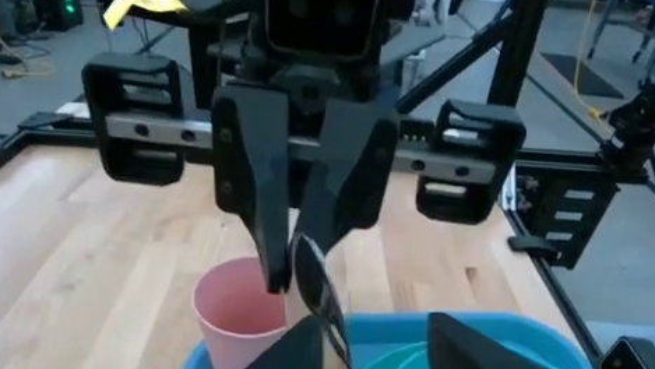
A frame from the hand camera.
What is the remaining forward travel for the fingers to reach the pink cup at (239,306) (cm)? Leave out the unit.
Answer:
21.3
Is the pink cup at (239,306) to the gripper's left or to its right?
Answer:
left
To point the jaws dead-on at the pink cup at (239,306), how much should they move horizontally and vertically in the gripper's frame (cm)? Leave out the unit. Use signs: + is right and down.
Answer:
[-7.9, 10.3]
